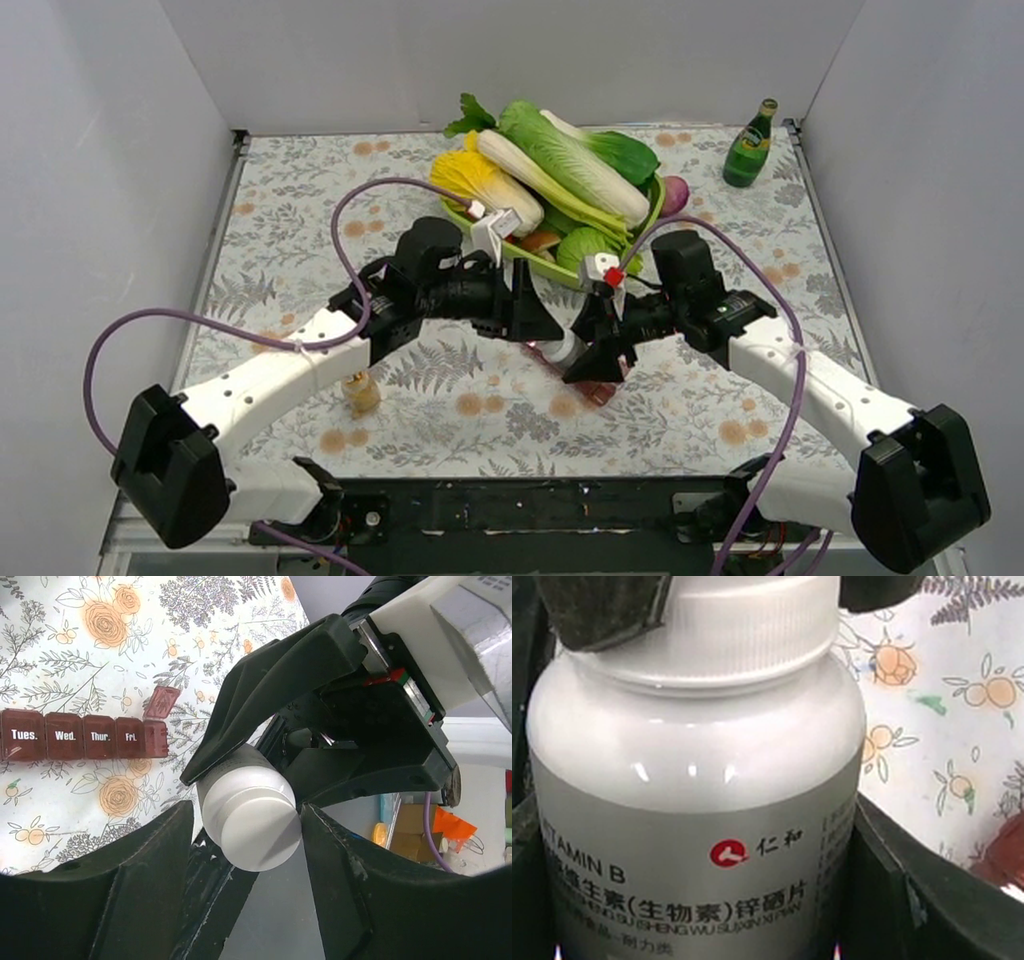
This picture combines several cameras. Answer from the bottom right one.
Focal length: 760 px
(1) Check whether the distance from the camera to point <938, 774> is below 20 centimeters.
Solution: No.
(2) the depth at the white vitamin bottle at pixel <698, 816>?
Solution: About 9.7 centimeters.
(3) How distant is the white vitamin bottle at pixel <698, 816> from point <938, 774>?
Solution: About 22.1 centimeters.
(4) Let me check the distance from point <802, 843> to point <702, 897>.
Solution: About 1.5 centimeters.
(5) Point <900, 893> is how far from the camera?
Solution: About 9.9 centimeters.
